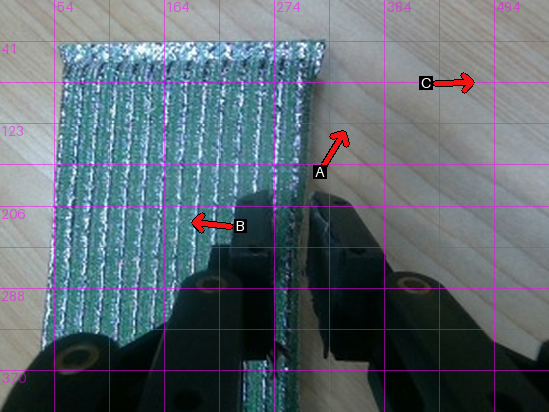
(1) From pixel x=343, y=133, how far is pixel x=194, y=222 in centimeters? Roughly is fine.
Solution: 6 cm
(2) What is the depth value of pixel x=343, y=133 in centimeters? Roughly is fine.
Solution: Pixel x=343, y=133 sits about 13 cm away.
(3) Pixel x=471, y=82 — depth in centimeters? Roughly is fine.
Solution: Somewhere near 13 cm.
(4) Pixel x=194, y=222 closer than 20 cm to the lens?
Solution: Yes
